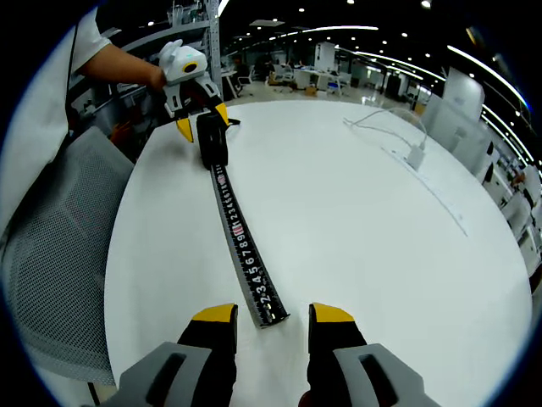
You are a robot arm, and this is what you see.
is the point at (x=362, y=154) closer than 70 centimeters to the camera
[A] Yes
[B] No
A
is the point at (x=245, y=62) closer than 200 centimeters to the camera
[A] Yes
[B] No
B
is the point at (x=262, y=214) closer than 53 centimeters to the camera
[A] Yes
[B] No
A
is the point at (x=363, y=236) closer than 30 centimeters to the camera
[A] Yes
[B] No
A
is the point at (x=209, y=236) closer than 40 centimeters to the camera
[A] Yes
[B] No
A
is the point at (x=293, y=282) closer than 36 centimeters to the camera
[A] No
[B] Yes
B
